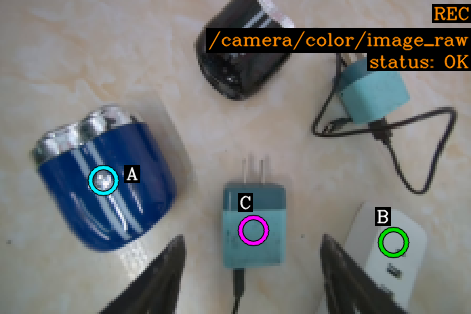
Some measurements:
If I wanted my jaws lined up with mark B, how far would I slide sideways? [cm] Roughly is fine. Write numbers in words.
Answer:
Right ten centimetres
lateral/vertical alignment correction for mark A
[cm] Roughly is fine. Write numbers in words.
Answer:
Left eight centimetres and up three centimetres
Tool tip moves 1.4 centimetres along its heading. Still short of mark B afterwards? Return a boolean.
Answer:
True
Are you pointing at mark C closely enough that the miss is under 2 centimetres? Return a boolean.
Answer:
True
